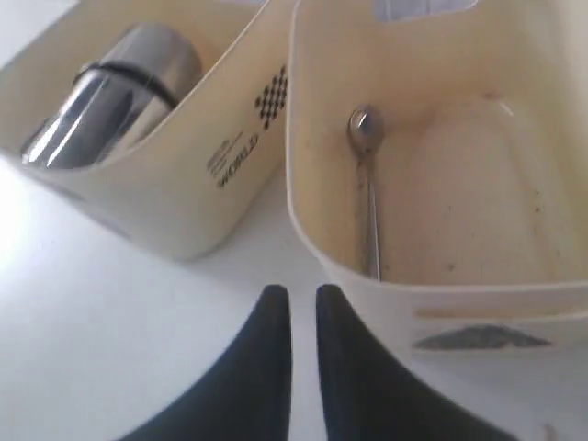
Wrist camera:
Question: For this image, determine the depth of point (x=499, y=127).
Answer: Around 15.5 in.

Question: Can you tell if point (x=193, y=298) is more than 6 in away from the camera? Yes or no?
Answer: Yes.

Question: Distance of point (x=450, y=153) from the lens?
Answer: Around 15.4 in.

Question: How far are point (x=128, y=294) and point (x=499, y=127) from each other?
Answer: Around 13.7 in.

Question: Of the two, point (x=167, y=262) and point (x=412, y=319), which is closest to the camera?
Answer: Point (x=412, y=319).

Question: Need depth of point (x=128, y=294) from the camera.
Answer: Around 15.0 in.

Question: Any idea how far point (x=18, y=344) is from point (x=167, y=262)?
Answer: Around 5.3 in.

